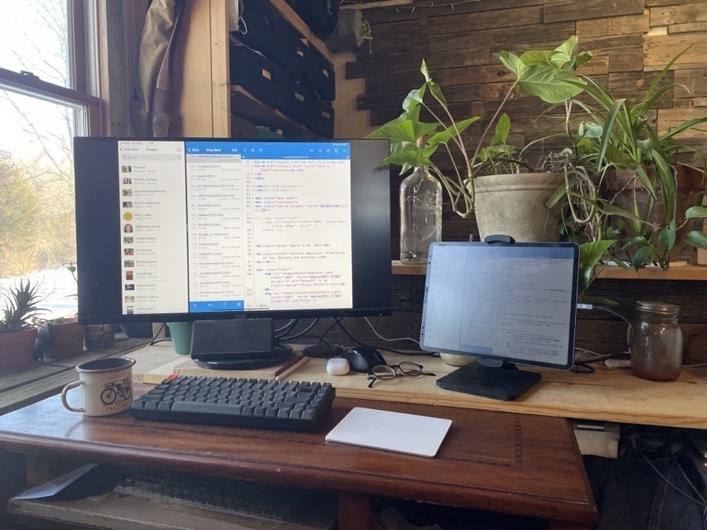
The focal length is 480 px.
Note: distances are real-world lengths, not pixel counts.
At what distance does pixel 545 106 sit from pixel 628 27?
40 cm

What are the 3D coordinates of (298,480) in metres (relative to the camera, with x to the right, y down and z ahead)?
(-0.07, 0.27, 0.61)

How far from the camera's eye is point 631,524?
878mm

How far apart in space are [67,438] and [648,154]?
3.52 feet

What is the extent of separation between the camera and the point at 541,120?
1.88m

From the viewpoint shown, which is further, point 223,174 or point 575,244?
point 223,174

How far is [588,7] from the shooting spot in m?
1.84

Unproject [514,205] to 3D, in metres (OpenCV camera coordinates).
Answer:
(0.32, -0.12, 0.96)

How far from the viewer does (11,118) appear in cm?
125

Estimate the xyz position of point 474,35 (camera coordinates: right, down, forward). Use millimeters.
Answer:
(496, -937, 1964)

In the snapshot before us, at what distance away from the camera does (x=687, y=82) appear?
1.78 m

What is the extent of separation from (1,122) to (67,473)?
92 cm

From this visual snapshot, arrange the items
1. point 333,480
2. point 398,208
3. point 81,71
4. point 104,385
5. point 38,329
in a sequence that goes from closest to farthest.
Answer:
point 333,480 < point 104,385 < point 38,329 < point 81,71 < point 398,208

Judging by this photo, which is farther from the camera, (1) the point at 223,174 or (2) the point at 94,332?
(2) the point at 94,332

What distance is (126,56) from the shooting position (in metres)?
1.51

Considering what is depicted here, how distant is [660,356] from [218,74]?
134cm

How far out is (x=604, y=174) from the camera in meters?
0.96

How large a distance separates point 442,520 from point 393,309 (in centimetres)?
46

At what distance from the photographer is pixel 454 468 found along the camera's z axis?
0.61 metres

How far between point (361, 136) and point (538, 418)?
5.43 ft

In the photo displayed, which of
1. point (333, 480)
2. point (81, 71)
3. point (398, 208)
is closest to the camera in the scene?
point (333, 480)

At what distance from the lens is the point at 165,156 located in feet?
3.13

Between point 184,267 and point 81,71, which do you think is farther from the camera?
point 81,71
